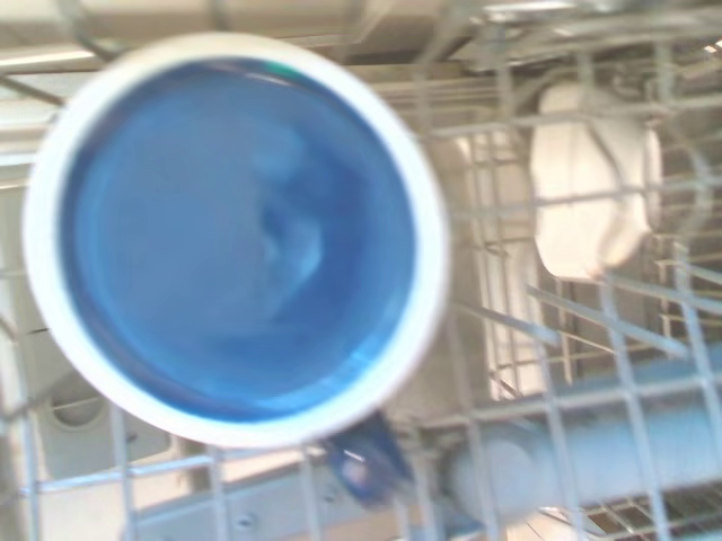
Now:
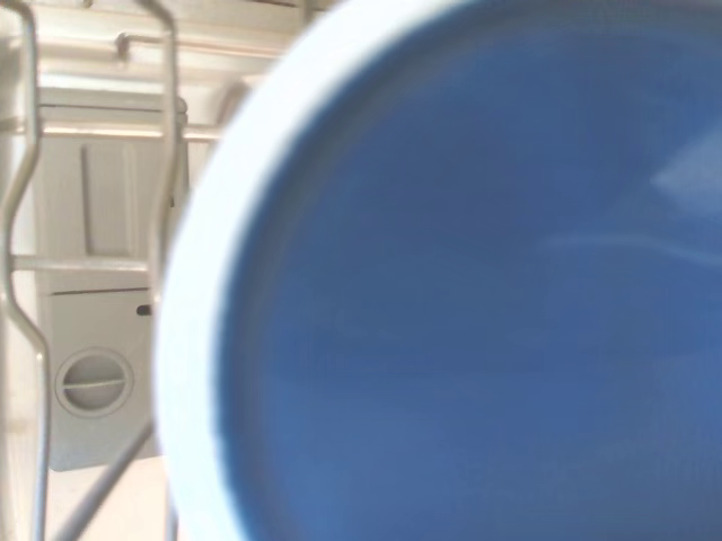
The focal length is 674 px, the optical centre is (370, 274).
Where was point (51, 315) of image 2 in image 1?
[32, 351]
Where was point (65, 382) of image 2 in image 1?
[53, 406]
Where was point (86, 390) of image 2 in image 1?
[71, 410]
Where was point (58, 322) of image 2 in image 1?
[39, 357]
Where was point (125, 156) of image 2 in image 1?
hidden
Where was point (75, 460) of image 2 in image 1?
[70, 471]
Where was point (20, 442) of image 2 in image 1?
[22, 463]
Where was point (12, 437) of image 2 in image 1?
[15, 460]
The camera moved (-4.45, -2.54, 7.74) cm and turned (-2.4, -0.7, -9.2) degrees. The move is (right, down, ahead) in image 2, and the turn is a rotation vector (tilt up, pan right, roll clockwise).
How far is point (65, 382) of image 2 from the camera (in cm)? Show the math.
Same point in image 1: (53, 406)
Lens distortion: small
With the camera's turn undone = (53, 406) rotated by (2.4, 0.7, 9.2) degrees = (50, 325)
Disparity in y = 325 − 382 = -57 px
Pixels from centre = 325 − 274 = 51 px
Depth = (focal length × move down − pixels from centre × move ahead) ÷ disparity = (674 × (-2.54) − 51 × 7.74) ÷ (-57) = (-1711.96 − 394.74) ÷ (-57) = -2106.7 ÷ (-57) = 37.0 cm
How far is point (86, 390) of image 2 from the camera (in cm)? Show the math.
Same point in image 1: (71, 410)
Lens distortion: small
With the camera's turn undone = (71, 410) rotated by (2.4, 0.7, 9.2) degrees = (67, 332)
Disparity in y = 332 − 390 = -58 px
Pixels from centre = 332 − 274 = 58 px
Depth = (focal length × move down − pixels from centre × move ahead) ÷ disparity = (674 × (-2.54) − 58 × 7.74) ÷ (-58) = (-1711.96 − 448.92) ÷ (-58) = -2160.88 ÷ (-58) = 37.3 cm
